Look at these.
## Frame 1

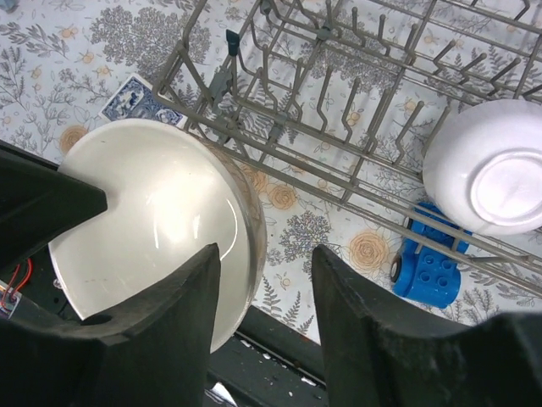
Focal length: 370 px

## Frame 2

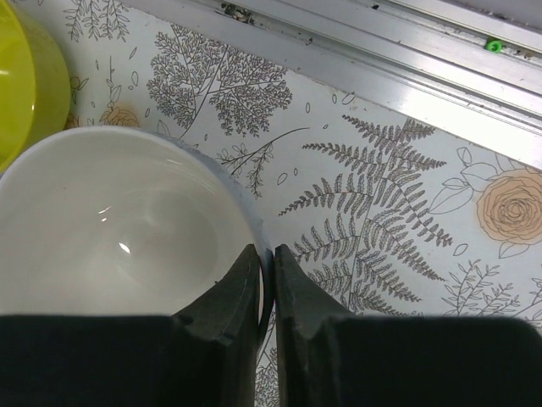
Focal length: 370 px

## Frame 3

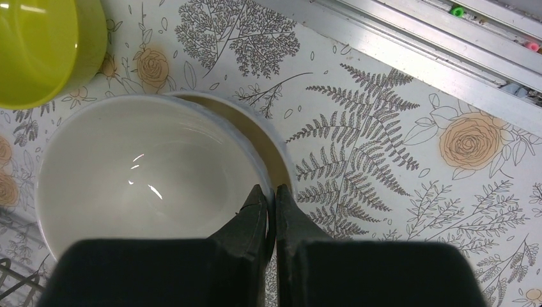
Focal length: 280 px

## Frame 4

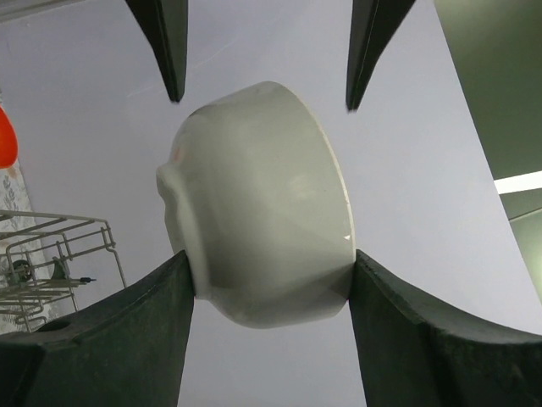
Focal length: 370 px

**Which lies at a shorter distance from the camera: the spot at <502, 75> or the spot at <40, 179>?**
the spot at <40, 179>

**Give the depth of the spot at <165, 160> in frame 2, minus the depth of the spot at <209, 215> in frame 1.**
-51 mm

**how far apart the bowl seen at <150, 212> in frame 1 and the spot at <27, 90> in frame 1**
~357 mm

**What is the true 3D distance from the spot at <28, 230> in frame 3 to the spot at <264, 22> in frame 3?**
~302 mm

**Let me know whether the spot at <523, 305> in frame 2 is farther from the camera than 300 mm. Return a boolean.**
false

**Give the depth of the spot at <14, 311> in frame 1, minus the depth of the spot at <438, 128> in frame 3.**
209 mm

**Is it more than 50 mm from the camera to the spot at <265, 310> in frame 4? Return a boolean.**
true

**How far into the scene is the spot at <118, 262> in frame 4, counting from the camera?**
~661 mm

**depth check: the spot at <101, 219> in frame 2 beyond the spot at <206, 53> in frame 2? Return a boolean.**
false

